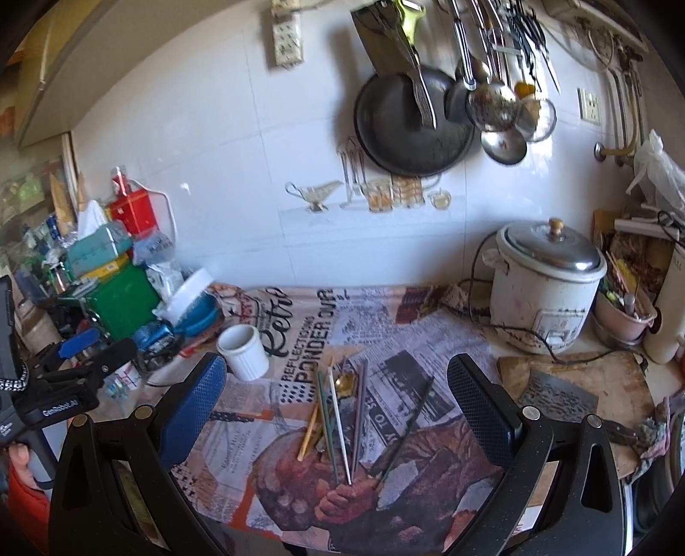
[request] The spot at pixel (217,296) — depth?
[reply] That's 663 millimeters.
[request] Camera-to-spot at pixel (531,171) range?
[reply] About 441 millimeters from the camera.
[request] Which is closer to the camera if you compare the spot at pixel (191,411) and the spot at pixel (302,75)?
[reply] The spot at pixel (191,411) sits closer.
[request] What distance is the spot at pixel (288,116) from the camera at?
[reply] Its depth is about 484 millimeters.
